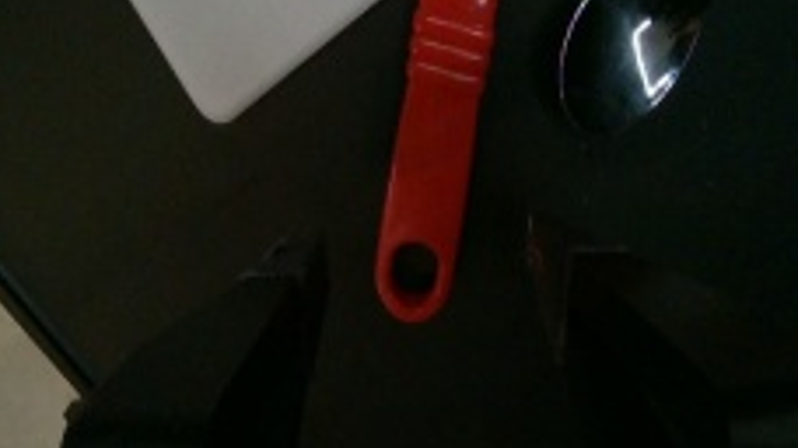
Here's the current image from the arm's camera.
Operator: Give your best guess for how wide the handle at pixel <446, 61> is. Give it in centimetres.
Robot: 2.0
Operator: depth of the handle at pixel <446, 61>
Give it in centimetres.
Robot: 14.2
